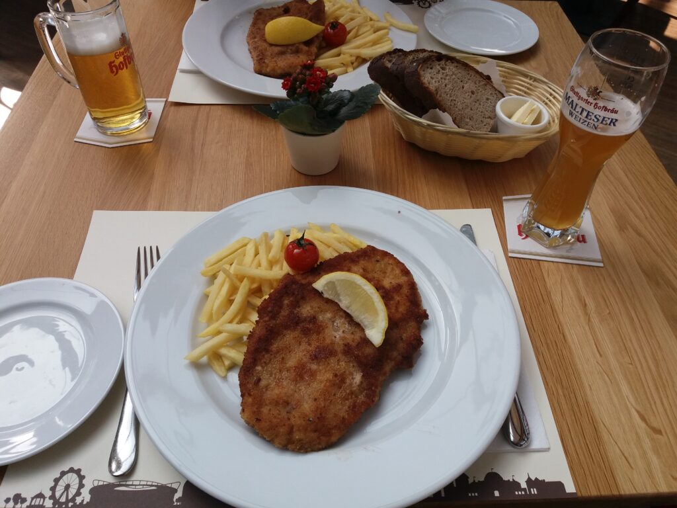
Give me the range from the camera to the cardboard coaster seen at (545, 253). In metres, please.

About 0.604 metres.

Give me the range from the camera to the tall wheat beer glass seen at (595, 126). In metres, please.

About 0.528 metres.

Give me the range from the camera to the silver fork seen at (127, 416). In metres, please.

About 0.475 metres.

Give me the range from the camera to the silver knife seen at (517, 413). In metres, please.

About 0.485 metres.

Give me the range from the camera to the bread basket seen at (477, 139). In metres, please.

About 0.628 metres.

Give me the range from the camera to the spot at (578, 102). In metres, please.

About 0.534 metres.

